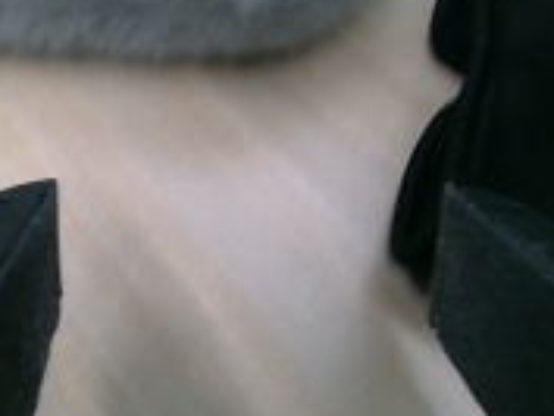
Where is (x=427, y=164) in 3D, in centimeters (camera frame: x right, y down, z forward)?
(2.9, -0.9, 13.8)

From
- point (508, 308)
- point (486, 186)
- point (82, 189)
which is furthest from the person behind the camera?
point (82, 189)

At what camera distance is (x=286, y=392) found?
0.120m

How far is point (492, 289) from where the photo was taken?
0.085 m

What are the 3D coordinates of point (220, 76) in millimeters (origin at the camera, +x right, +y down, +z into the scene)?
(-12, -29, 147)

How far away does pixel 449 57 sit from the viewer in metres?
0.151

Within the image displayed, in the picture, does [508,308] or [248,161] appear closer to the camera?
[508,308]

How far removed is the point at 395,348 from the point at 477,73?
0.050m

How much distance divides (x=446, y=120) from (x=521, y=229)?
0.062 meters

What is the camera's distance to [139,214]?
13.1cm

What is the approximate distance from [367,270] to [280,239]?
17 mm

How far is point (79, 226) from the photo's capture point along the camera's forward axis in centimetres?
12.9

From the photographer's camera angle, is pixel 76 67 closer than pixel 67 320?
No

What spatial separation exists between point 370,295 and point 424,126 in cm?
3.9

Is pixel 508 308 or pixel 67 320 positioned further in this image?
pixel 67 320

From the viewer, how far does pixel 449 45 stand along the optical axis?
0.497ft

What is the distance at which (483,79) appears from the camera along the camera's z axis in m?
0.123

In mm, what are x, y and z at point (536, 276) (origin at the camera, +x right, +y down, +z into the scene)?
(27, 7, 77)

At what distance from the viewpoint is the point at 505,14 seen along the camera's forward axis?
126mm

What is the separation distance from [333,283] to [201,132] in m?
0.041

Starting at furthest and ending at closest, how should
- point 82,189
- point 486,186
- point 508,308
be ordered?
point 82,189 → point 486,186 → point 508,308

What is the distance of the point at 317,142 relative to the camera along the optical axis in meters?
0.142

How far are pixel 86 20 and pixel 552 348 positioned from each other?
0.102 m
